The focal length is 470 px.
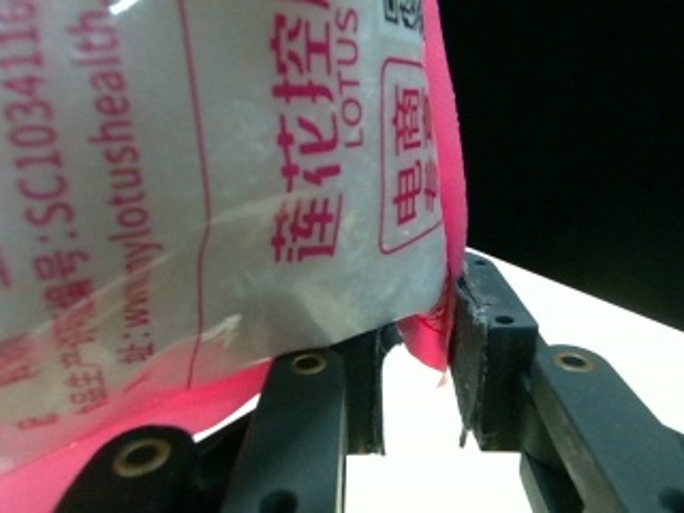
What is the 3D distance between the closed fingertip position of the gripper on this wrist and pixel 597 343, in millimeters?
231

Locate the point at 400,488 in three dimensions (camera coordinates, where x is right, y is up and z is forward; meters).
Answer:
(0.024, -0.092, 0.182)

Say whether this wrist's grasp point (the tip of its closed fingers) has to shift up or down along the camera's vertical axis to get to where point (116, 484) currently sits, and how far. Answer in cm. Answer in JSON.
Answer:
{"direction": "down", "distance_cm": 1.8}

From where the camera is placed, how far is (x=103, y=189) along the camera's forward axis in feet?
0.180

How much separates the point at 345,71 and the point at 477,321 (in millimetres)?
45

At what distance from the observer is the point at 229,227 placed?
63mm

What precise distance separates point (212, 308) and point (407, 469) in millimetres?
154

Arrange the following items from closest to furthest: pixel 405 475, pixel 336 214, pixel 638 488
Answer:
pixel 638 488 → pixel 336 214 → pixel 405 475

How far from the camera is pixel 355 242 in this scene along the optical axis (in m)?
0.072

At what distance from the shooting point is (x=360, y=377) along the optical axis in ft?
0.263

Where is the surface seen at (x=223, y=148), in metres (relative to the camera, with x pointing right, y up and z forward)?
(-0.014, 0.013, 0.058)

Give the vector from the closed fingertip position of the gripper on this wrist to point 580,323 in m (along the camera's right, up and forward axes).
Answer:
(0.144, -0.038, 0.191)

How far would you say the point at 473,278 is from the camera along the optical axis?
91mm

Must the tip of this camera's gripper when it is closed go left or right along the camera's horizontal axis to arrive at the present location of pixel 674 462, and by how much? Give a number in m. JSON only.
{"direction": "right", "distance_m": 0.020}

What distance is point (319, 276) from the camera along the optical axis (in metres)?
0.072

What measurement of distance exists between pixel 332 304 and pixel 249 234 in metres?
0.019

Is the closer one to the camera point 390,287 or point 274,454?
point 274,454

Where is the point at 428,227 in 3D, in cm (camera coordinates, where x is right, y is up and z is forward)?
(1.5, 0.5, 8.0)

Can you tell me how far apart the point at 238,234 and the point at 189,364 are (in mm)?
23

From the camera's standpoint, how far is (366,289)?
77mm

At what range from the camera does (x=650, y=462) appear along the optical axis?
5.0 centimetres

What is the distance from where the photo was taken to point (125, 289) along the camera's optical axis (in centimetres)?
6.1

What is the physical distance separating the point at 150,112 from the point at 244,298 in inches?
1.12

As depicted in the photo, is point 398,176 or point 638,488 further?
point 398,176

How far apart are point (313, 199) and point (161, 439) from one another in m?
0.037

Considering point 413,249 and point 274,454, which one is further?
point 413,249

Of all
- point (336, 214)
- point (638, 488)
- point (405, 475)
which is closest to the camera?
point (638, 488)
